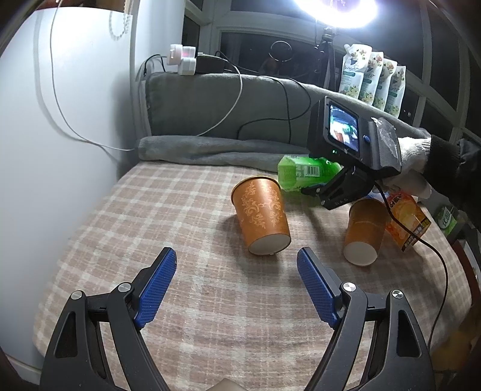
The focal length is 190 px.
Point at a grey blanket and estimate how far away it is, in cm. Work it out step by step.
Location: (263, 155)
Edge pixels: (221, 165), (224, 138)
Apparent size = sqrt((224 - 221)**2 + (165 - 138)**2) = 27 px
Physical size ~ 5.8 cm
Distance from the camera = focal length * physical size / apparent size = 190 * 5.8 / 27 = 40.8 cm
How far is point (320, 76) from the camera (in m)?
0.370
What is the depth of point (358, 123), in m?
0.183
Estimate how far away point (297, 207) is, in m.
0.306
